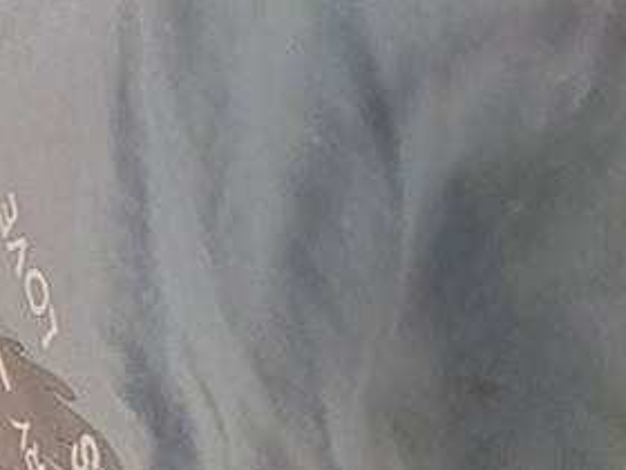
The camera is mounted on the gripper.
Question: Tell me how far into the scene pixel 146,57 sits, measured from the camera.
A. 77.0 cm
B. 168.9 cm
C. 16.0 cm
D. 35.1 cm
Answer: C

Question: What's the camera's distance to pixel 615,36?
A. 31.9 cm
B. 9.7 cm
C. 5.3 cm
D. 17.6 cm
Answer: B

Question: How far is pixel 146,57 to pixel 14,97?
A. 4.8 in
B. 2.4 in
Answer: B

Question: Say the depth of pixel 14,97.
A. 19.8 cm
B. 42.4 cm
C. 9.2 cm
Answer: A

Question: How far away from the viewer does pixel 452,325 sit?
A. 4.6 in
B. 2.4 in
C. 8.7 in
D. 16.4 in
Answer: A

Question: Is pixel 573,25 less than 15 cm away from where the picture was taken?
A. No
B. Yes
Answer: B

